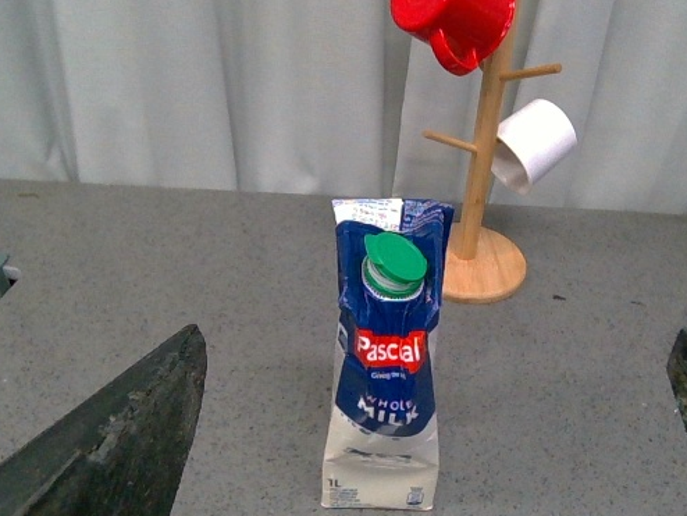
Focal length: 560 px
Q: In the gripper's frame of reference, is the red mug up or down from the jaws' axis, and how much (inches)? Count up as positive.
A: 0.8
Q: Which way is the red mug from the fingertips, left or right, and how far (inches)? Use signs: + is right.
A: 1.5
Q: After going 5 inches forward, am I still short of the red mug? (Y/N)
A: Y.
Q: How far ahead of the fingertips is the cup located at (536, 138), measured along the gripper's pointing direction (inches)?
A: 16.3
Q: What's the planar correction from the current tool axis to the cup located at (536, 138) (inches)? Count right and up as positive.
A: [5.2, -4.1]
